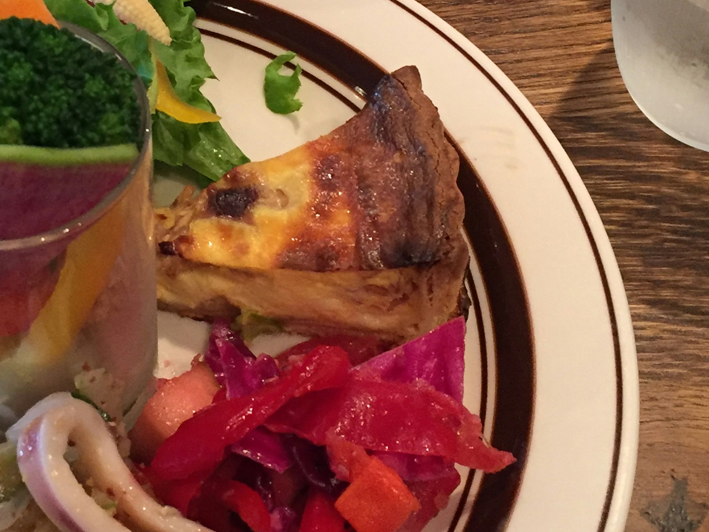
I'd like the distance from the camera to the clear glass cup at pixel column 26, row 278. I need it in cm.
30.1 cm
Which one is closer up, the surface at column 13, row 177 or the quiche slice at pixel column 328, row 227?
the surface at column 13, row 177
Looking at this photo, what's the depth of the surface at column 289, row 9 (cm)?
39.9 cm
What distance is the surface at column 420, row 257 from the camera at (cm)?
34.3 cm
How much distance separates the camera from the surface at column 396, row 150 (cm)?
35.9 cm
